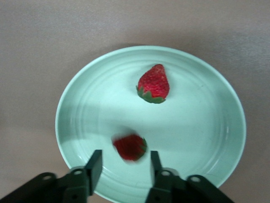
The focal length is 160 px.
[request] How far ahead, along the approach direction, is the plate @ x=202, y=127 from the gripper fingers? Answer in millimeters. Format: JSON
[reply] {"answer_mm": 23}
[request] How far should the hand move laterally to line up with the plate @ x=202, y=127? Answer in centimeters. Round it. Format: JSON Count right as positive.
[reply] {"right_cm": 9}
